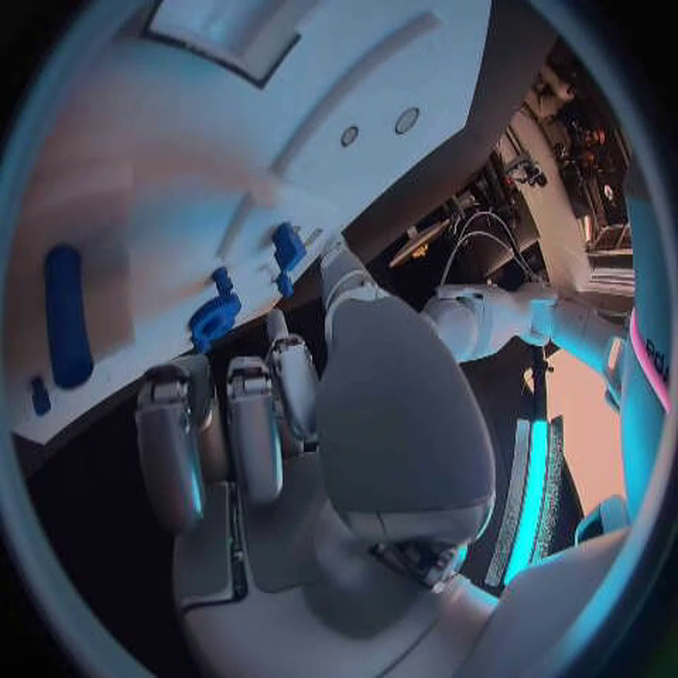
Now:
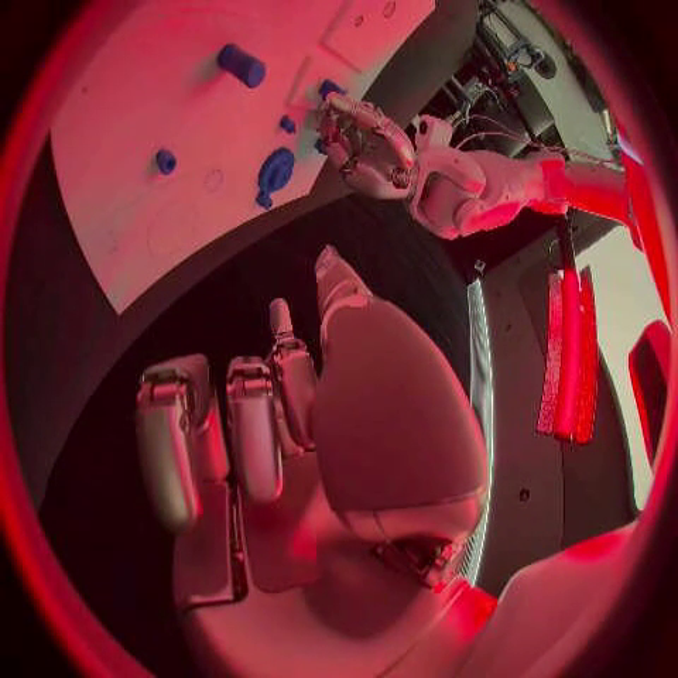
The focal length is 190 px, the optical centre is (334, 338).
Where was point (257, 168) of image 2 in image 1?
[186, 319]
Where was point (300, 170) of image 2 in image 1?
[253, 301]
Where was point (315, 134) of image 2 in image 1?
[273, 271]
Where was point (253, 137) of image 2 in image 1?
[170, 299]
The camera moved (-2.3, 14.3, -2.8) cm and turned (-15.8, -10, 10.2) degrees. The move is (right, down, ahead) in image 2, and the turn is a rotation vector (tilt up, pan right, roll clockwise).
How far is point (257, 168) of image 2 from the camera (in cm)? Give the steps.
Same point in image 1: (186, 319)
Lens distortion: too large to triangulate
Depth ≈ 20.3 cm
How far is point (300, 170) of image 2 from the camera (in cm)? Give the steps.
Same point in image 1: (253, 301)
Lens distortion: too large to triangulate
Depth ≈ 28.7 cm
